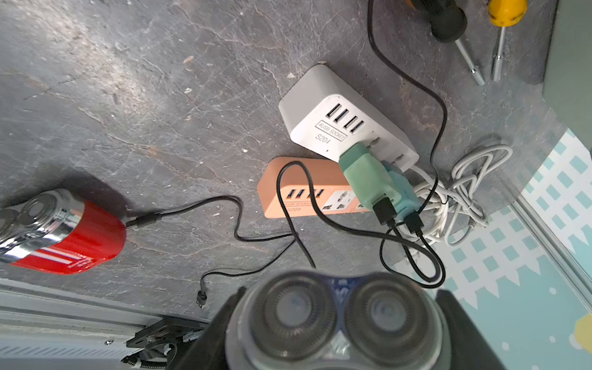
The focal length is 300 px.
measured depth of the point at (290, 140): 25.9 centimeters
closer to viewer the point at (573, 334) vs the point at (198, 278): the point at (198, 278)
more remote of the point at (128, 233) and the point at (71, 234): the point at (128, 233)
line length the point at (543, 320) to the point at (290, 140): 77.9 centimeters
depth of the point at (543, 320): 65.4 centimeters
